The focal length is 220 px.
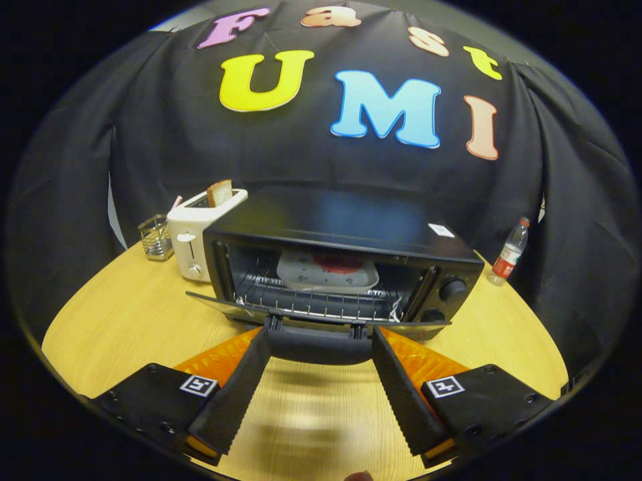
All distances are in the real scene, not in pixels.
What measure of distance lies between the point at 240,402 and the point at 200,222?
31.3 cm

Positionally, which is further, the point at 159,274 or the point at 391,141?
the point at 391,141

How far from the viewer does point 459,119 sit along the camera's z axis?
0.56 m

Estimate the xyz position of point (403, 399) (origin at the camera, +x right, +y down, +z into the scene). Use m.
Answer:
(0.037, 0.082, 0.068)

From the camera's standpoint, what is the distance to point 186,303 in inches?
12.15

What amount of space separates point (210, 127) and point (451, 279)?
825 millimetres

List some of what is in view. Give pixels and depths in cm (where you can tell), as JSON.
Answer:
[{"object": "door handle", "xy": [319, 344], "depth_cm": 13.4}, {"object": "table", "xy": [114, 321]}, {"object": "bread slice", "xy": [219, 192]}, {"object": "rack", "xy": [321, 300]}, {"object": "plate", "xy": [328, 272], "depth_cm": 30.6}]

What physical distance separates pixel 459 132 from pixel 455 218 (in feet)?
1.26

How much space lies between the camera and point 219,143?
0.62 metres

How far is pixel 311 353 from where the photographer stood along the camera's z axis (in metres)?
0.14

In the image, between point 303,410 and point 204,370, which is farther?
point 303,410

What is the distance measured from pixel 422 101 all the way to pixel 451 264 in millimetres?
702

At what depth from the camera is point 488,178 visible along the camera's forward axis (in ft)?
2.10

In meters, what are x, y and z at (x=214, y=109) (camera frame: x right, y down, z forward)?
(-0.374, -0.528, 0.566)

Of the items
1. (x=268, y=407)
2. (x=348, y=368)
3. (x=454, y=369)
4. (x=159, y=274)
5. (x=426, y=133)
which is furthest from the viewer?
(x=426, y=133)

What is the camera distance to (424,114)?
0.57m

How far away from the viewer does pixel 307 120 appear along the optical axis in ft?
1.98

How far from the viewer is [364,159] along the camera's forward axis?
2.153 feet
